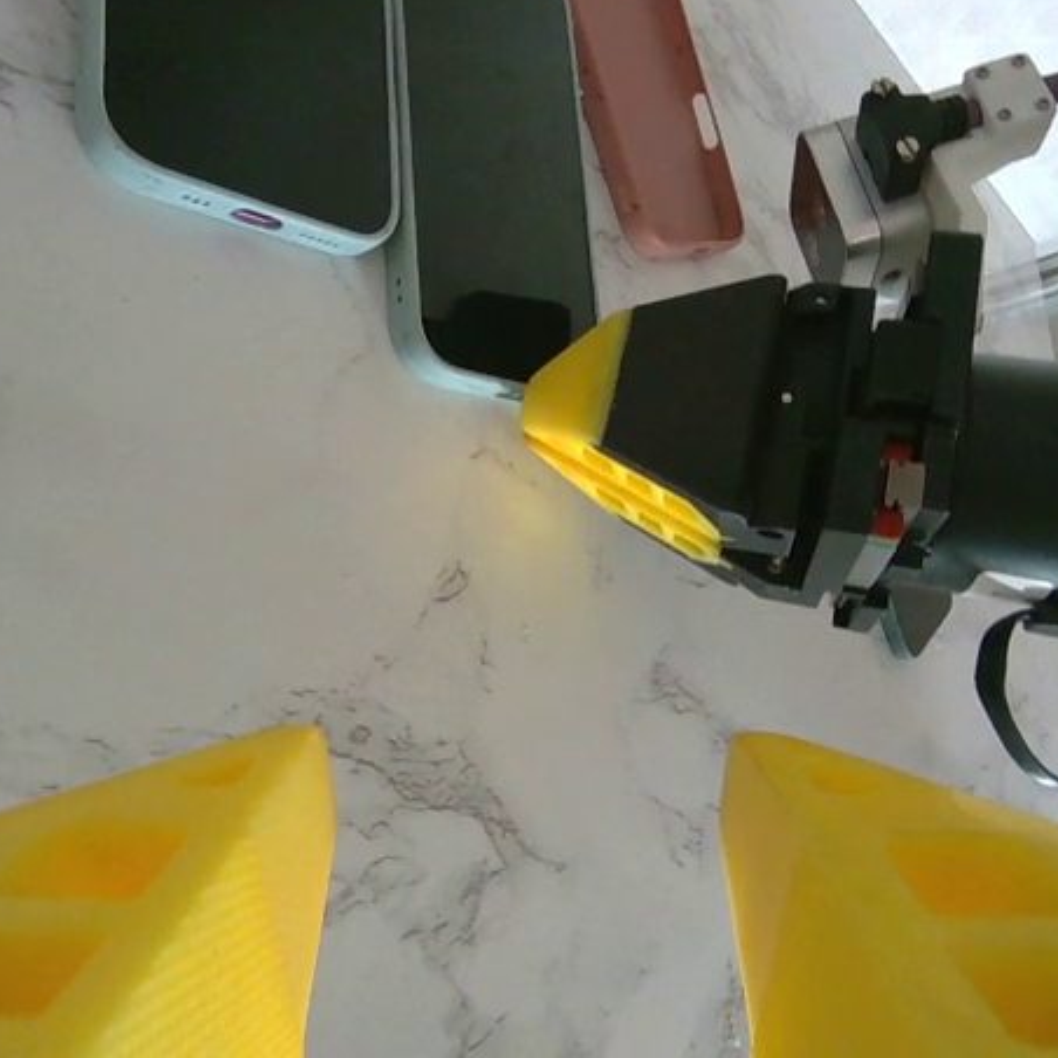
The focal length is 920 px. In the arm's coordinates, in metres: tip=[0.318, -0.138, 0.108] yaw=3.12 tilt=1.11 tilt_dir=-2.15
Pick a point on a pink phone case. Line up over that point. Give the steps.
Pink phone case: pixel (654, 87)
Spot straight below the gripper: (120, 787)
Gap right in the image ≈ 0.158 m
Gap up in the image ≈ 0.259 m
Image right, in the arm's axes = (cos(yaw), sin(yaw)) = (cos(3.12), sin(3.12)) = (-1.000, 0.022)
Image up, in the arm's axes = (-sin(yaw), cos(yaw)) = (-0.022, -1.000)
Move = gap right × image right + gap up × image up = 0.158 × (-1.000, 0.022) + 0.259 × (-0.022, -1.000) = (-0.164, -0.256) m
Goal = tip + move = (0.318, -0.138) + (-0.164, -0.256) = (0.154, -0.394) m
Length of the move = √((-0.164)² + (-0.256)²) = 0.304 m
Lined up before the move (within 0.02 m)? 0.304 ≥ 0.02, so no
